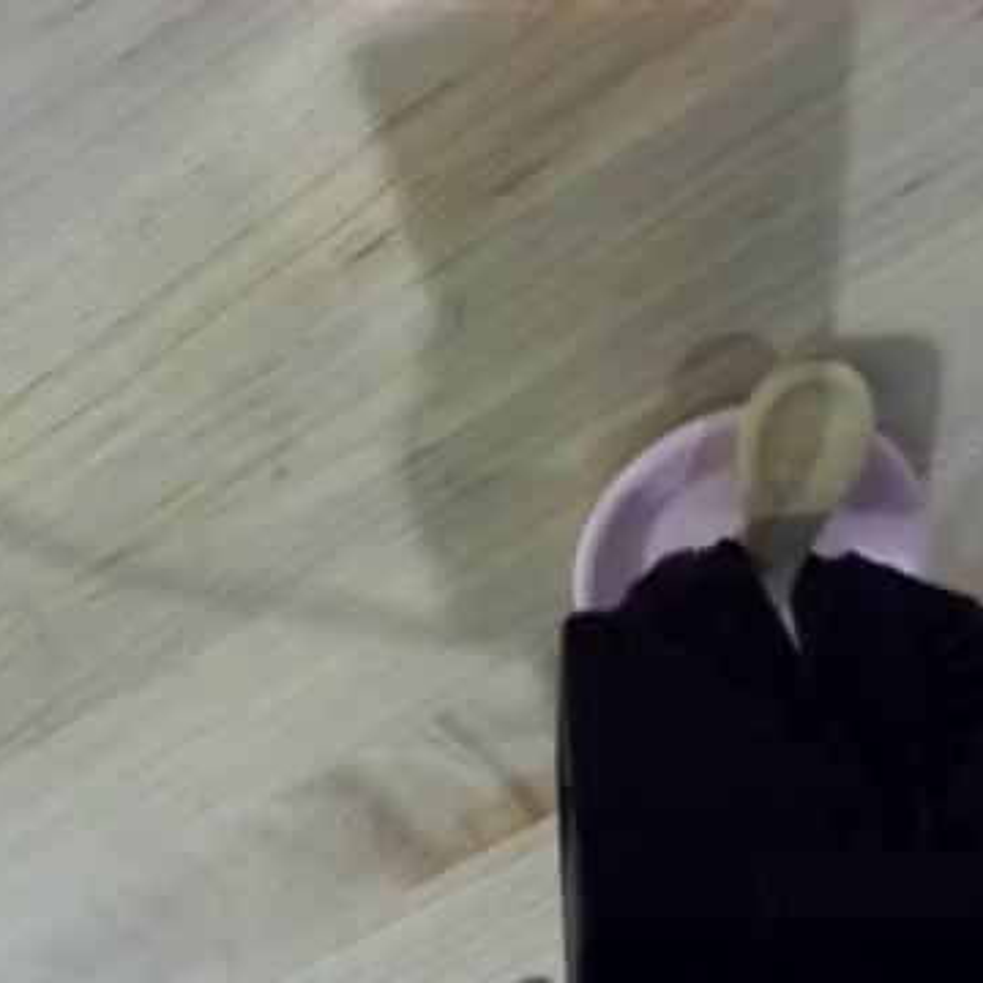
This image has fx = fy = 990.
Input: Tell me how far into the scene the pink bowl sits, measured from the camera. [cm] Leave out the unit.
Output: 21.0
